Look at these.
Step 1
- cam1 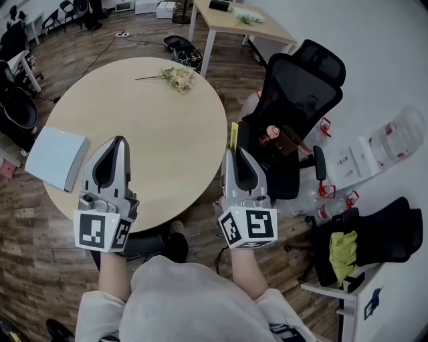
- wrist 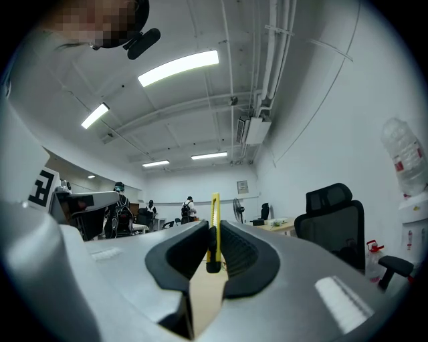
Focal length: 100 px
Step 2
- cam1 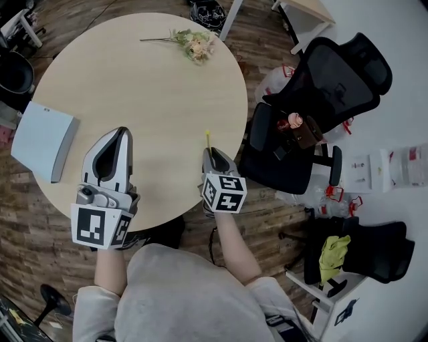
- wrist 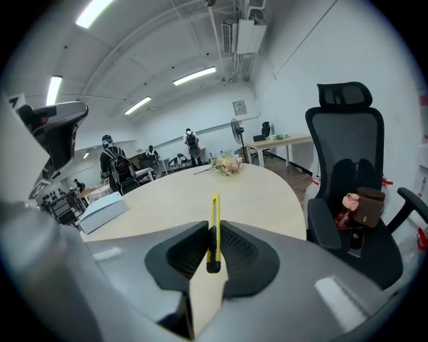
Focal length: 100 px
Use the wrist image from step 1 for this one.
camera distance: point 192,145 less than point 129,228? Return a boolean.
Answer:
False
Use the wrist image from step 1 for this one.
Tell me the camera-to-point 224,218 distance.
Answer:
It's 4.20 m away.
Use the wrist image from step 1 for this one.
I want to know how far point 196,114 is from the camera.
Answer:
Roughly 2.40 m.
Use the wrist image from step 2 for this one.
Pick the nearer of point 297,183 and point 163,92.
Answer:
Point 297,183.
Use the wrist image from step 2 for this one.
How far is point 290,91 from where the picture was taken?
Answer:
Maybe 1.41 m.
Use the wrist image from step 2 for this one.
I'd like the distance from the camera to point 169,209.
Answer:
Approximately 0.32 m.
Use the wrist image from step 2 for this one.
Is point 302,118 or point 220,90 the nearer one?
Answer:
Pretty sure it's point 302,118.
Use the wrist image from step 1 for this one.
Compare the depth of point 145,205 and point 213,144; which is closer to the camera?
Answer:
Point 213,144 is closest.
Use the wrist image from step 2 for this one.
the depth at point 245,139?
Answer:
The camera is 4.13 m from point 245,139.
